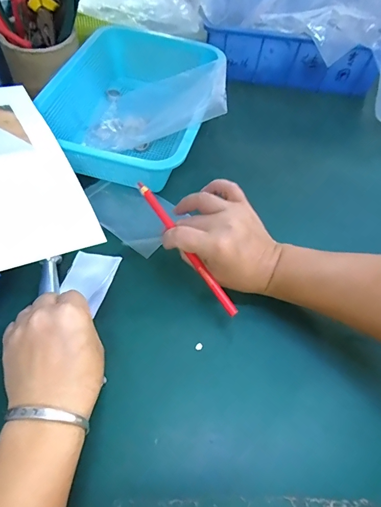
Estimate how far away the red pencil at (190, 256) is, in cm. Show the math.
Edges: (138, 183), (235, 315)
Physical span across the line of sight ≈ 16.4 cm
Span in pixels = sqrt((235 - 138)^2 + (315 - 183)^2) = 164 px
Focal length ≈ 360 px
Distance from the camera = focal length * physical span / span in pixels = 360 * 16.4 / 164 = 36.0 cm
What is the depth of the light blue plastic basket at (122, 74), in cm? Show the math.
Edges: (33, 101), (225, 101)
Physical span across the line of sight ≈ 25.7 cm
Span in pixels = 225 - 33 = 192 px
Distance from the camera = focal length * physical span / span in pixels = 360 * 25.7 / 192 = 48.2 cm
